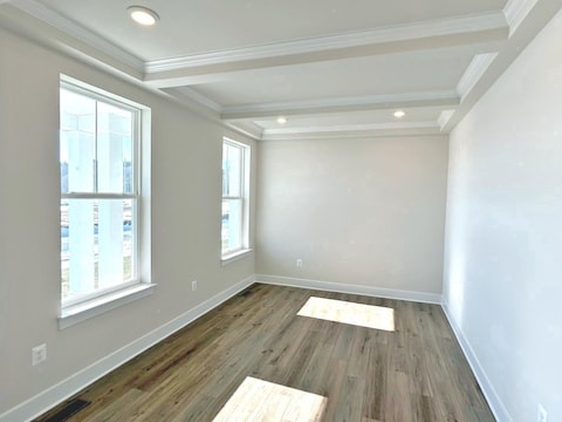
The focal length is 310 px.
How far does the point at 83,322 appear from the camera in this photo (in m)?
2.28

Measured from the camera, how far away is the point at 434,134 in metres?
4.10

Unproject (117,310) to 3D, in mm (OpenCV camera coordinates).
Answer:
(-1331, 810, 2554)

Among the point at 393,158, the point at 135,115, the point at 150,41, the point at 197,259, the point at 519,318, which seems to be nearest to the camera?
the point at 519,318

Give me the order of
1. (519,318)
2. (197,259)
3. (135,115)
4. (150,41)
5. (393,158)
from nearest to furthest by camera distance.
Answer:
(519,318) → (150,41) → (135,115) → (197,259) → (393,158)

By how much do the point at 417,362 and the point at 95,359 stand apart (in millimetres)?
2653

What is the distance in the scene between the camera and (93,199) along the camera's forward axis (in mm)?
2409

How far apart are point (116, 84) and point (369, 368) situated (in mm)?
3100

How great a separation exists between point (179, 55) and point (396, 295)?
3.99 metres

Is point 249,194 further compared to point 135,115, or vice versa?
point 249,194

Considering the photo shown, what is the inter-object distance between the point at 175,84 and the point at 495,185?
8.59 ft

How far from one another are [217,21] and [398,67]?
4.52 ft

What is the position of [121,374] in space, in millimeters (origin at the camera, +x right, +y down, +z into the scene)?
(-1250, 1282, 2449)

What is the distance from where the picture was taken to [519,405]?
5.55 ft

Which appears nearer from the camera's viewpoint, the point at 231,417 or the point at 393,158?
the point at 231,417

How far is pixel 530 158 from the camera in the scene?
1646 millimetres

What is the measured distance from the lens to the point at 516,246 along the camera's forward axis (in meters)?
1.80

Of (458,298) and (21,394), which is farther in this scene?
(458,298)

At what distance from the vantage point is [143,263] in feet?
9.45

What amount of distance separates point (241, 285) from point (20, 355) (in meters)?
2.97

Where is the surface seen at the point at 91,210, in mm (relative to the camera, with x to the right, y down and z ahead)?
(-1454, -5, 2415)

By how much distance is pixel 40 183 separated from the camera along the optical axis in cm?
197

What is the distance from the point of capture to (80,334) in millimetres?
2259
